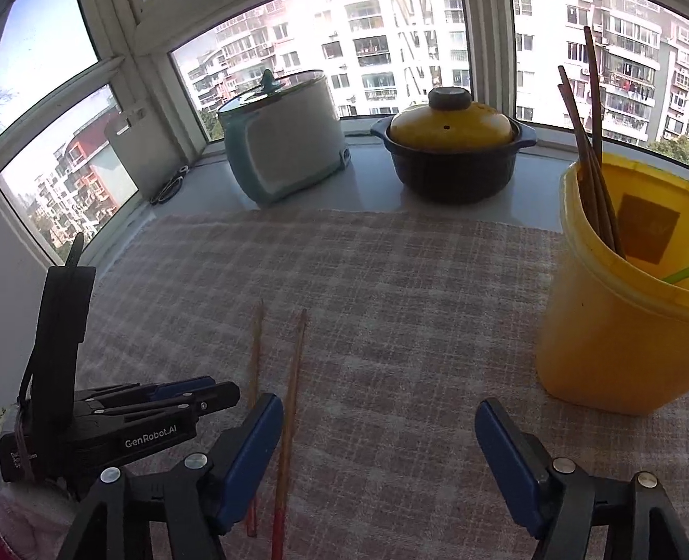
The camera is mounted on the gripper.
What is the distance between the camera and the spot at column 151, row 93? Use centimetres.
56.3

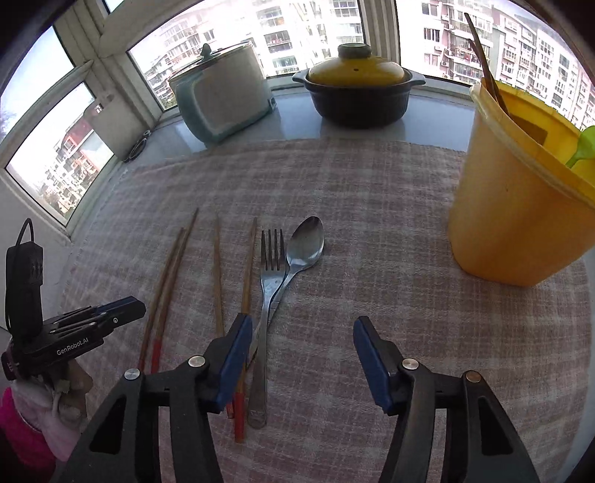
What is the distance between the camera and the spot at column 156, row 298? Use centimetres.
23.0

